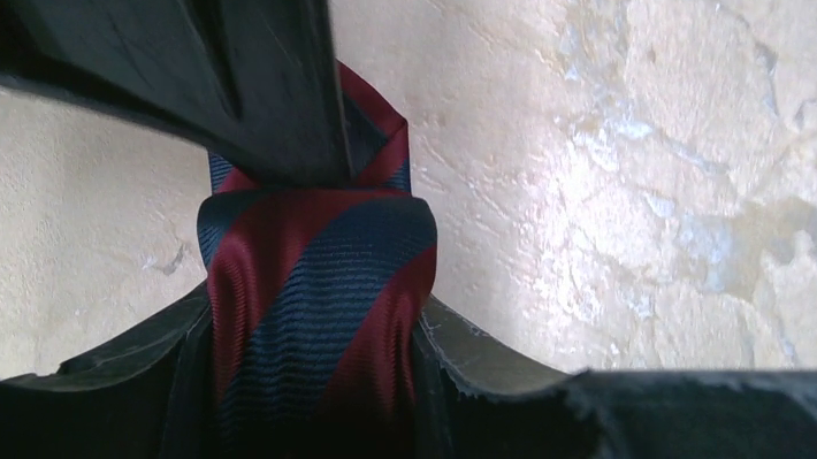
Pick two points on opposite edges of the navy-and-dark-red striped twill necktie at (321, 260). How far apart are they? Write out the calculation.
True size ≈ 5.3 cm
Edge pixels: (205, 262), (435, 259)
Apparent size = √((435 − 205)² + (262 − 259)²) = 230 px
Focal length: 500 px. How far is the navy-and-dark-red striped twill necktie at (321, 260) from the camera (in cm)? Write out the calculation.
Depth = focal length × true size ÷ apparent size = 500 × 5.3 ÷ 230 = 11.5 cm
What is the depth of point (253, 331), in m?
0.103
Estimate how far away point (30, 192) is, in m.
0.170
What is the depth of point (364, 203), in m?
0.116
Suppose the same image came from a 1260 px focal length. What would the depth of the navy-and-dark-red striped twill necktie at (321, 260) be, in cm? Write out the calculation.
Depth = focal length × true size ÷ apparent size = 1260 × 5.3 ÷ 230 = 29.0 cm
